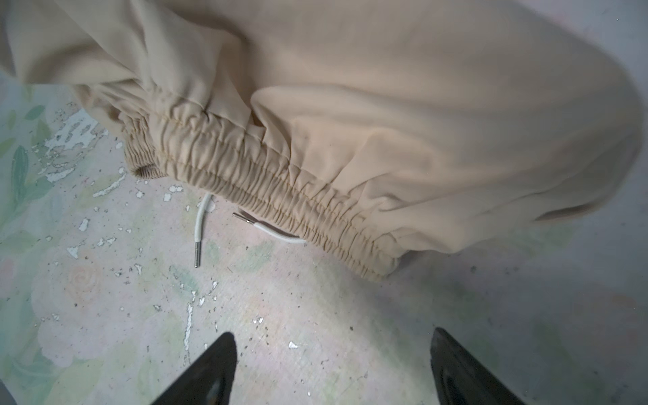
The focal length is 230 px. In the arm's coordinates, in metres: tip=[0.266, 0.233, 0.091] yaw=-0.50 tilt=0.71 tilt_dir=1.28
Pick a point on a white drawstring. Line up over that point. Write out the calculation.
White drawstring: at (199, 225)
Where the gripper would land: (344, 306)
Error right in the image ≈ -0.125 m
Error up in the image ≈ 0.059 m
Image right, in the arm's axes = (cos(yaw), sin(yaw)) = (cos(-0.50), sin(-0.50)) = (0.878, -0.479)
Image up, in the arm's axes = (-sin(yaw), cos(yaw)) = (0.479, 0.878)
Move = error right × image right + error up × image up = -0.125 × (0.878, -0.479) + 0.059 × (0.479, 0.878) = (-0.081, 0.112) m
Target = tip + move = (0.266, 0.233) + (-0.081, 0.112) = (0.185, 0.345) m
Distance to move = √((-0.081)² + 0.112²) = 0.138 m
Lined up already (within 0.02 m)? 0.138 ≥ 0.02, so no
